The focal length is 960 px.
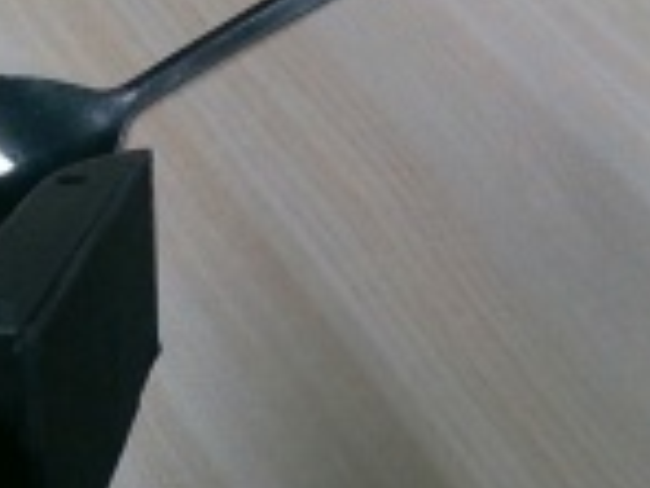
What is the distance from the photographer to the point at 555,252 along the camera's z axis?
0.162m

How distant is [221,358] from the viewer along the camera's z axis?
0.157 m

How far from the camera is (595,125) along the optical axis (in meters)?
0.168

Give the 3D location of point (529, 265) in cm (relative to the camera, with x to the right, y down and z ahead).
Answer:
(3.4, 0.3, 16.1)

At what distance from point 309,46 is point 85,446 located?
10.6 centimetres

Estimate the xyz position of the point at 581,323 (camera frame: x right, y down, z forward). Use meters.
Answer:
(0.042, 0.013, 0.159)

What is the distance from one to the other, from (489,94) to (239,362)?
0.064 metres

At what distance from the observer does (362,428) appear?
0.154 meters

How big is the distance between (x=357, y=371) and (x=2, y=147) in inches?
2.65

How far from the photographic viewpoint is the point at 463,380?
0.512ft

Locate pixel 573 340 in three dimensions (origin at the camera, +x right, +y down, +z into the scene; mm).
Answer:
(41, 15, 158)

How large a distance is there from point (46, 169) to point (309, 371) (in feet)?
0.176

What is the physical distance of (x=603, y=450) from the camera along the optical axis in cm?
15.4

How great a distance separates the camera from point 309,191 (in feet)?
0.538

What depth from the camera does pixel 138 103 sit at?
16.7 cm

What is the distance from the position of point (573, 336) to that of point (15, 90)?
0.332ft

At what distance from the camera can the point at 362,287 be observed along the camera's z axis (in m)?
0.160
